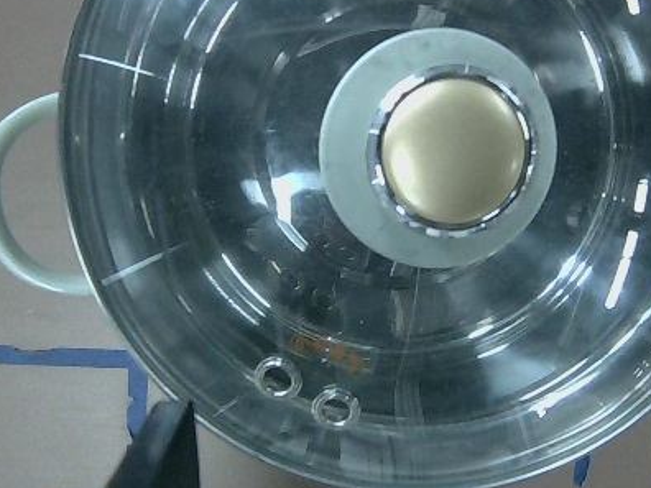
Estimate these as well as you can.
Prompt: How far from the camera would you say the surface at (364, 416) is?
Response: Approximately 27.8 centimeters.

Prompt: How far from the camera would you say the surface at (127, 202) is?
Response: Approximately 26.6 centimeters.

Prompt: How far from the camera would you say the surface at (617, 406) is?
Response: Approximately 26.5 centimeters.

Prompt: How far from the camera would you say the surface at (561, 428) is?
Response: Approximately 26.9 centimeters.

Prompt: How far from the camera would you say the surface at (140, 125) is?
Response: Approximately 26.9 centimeters.

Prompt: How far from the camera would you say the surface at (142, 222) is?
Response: Approximately 27.0 centimeters.

